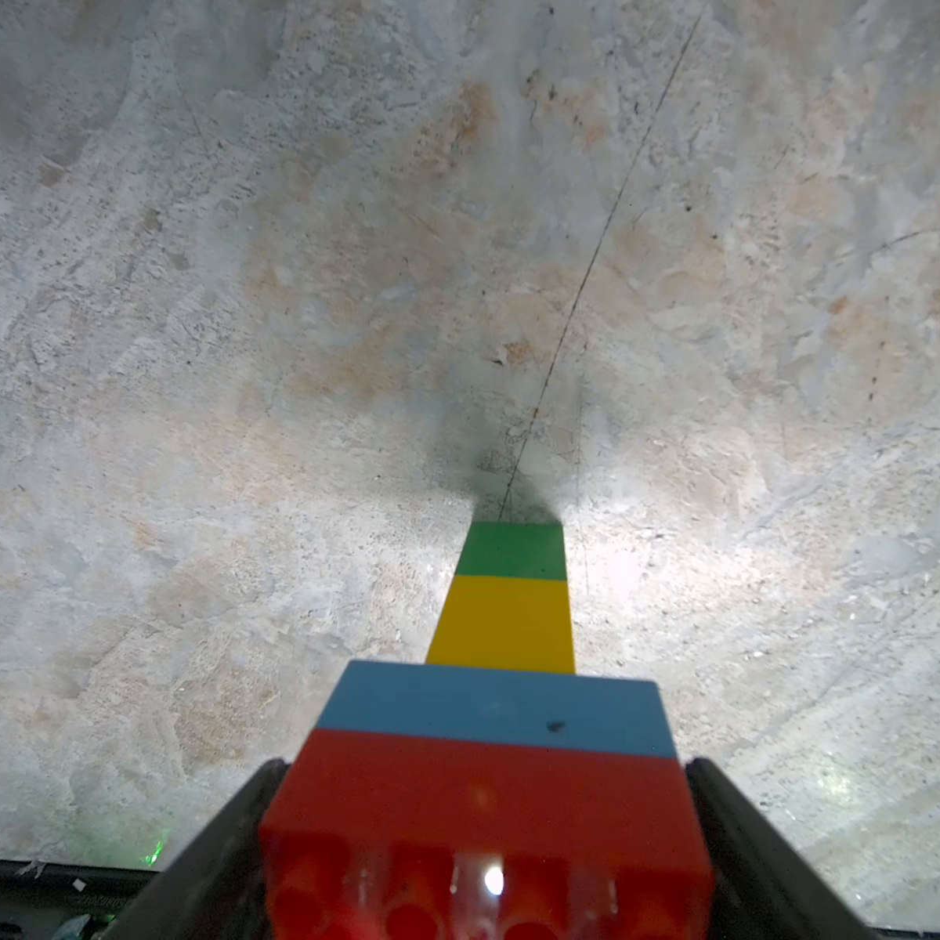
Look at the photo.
**What is the current distance between the fingertips and the red brick @ (482, 804)?**
2.0 centimeters

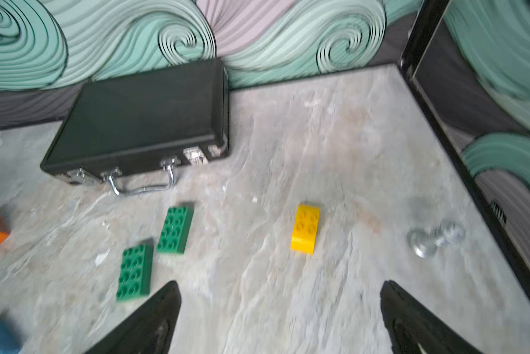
**What is the current distance between the fingertips and the shiny metal handle?**
35.0 centimeters

